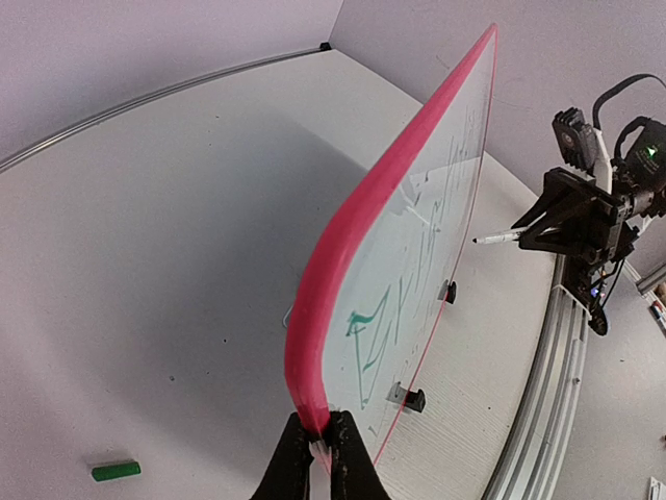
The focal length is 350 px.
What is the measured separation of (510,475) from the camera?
0.31 metres

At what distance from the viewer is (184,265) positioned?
0.36 m

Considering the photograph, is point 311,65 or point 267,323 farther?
point 311,65

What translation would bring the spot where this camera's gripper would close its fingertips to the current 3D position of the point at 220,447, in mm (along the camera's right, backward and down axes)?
(-91, -171, 125)

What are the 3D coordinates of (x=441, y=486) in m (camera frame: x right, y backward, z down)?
(0.121, -0.294, 0.251)

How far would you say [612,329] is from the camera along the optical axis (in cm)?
52.0

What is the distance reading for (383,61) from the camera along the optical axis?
814mm

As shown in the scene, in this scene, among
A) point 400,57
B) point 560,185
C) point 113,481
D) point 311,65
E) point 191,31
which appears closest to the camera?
point 113,481

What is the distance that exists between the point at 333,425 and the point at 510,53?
0.81 metres

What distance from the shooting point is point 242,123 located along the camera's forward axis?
526mm

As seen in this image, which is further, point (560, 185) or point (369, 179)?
point (560, 185)

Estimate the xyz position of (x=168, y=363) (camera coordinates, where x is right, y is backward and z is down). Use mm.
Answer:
(-144, -293, 110)

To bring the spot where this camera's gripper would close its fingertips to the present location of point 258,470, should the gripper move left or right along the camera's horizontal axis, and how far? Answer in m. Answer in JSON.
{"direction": "left", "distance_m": 0.058}

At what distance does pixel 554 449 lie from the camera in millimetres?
337

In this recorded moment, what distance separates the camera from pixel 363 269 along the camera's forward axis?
0.233 ft

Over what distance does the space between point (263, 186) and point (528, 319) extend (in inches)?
17.04

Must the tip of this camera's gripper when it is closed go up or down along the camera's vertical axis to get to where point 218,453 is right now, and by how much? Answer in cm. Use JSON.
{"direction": "down", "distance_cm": 13.0}

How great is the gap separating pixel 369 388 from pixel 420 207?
0.07 meters

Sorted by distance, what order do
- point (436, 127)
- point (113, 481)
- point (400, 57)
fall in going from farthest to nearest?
point (400, 57) > point (113, 481) > point (436, 127)

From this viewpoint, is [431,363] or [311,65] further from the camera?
[311,65]

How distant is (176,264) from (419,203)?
0.32 m

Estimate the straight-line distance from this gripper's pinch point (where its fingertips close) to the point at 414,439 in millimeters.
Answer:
286

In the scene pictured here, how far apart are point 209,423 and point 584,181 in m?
0.42

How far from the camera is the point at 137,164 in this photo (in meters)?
0.42

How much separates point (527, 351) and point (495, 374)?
0.08 metres

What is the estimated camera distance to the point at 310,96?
0.64 meters

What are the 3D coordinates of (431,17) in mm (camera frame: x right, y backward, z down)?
(246, -678, -521)
